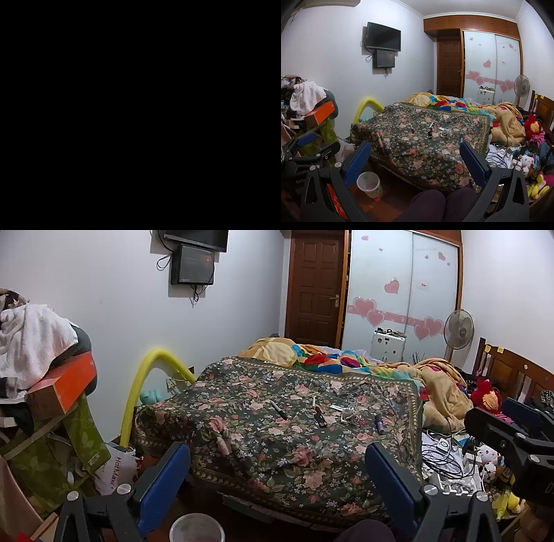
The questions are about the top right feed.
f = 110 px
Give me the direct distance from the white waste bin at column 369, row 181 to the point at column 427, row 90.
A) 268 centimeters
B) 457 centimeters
A
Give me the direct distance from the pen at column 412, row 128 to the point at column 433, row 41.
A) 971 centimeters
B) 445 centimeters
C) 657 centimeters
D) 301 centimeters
D
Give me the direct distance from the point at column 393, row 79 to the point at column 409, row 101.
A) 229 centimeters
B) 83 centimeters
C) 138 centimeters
B
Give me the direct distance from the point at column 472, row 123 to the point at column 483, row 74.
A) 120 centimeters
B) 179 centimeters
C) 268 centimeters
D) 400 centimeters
B
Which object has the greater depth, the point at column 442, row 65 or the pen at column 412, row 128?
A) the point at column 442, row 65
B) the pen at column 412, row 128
A
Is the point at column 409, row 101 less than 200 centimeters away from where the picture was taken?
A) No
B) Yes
B
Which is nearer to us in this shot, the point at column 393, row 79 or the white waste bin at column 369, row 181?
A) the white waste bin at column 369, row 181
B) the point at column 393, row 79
A
